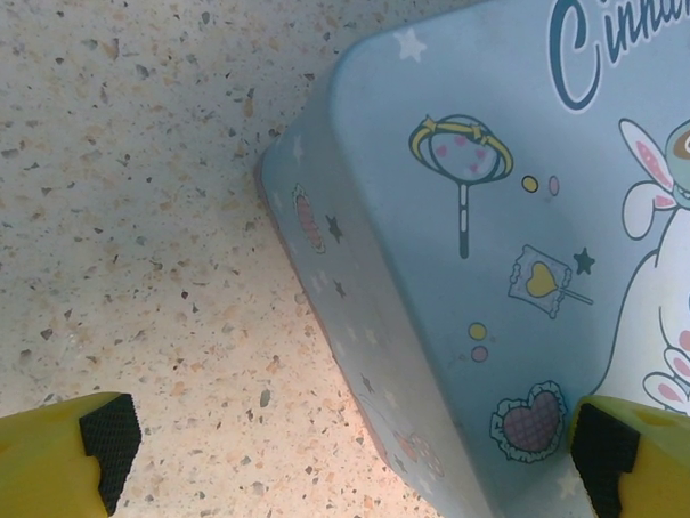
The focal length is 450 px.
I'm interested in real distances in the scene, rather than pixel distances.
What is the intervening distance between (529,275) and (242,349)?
90 mm

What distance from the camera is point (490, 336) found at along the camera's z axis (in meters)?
0.083

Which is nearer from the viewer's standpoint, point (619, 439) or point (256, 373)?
point (619, 439)

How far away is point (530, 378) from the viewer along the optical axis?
0.087 metres

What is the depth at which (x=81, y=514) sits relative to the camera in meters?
0.077

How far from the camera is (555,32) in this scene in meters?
0.088

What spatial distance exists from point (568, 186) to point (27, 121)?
0.136 m

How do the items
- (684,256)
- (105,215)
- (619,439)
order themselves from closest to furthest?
(619,439) < (684,256) < (105,215)

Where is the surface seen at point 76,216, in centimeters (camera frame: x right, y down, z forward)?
(-7.4, -1.2, 12.2)

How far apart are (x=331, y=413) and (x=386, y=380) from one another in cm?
4.9

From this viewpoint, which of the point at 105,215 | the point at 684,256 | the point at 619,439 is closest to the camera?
the point at 619,439

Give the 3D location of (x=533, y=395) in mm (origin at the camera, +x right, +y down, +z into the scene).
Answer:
(37, 27, 87)

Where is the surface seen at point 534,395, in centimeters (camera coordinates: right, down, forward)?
(3.7, 2.7, 8.8)

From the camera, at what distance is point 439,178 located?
79 millimetres

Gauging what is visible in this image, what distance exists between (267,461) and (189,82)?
121mm

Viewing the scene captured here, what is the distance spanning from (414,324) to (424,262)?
0.036 ft

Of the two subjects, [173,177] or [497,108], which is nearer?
[497,108]

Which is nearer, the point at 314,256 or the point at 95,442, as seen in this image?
the point at 95,442

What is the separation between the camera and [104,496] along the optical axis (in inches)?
3.30

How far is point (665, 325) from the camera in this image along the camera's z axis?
0.334 feet

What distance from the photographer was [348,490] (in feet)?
0.501

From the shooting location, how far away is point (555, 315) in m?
0.089

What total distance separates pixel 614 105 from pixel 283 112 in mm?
94
